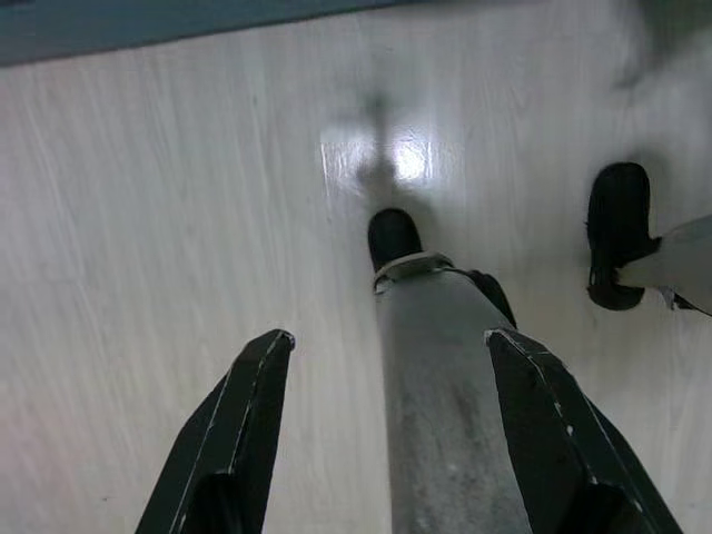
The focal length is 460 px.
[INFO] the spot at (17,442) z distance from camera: 29.8 in
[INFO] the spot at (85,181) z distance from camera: 24.6 in
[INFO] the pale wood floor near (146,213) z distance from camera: 24.7 in
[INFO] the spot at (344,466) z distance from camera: 28.2 in
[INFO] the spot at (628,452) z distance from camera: 2.8 in
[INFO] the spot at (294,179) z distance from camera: 23.8 in
